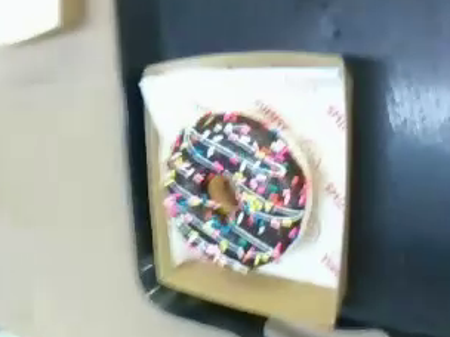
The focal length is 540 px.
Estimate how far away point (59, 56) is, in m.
0.427
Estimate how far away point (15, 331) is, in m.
0.597
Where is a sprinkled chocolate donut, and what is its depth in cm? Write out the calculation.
Location: (247, 228)
Edge pixels: (192, 126), (279, 256)
Size in the image = sqrt((279 - 192)**2 + (256 - 126)**2) = 156 px
True size ~ 9.0 cm
Distance from the camera = focal length * true size / size in the image = 540 * 9.0 / 156 = 31.2 cm
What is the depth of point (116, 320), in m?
0.471
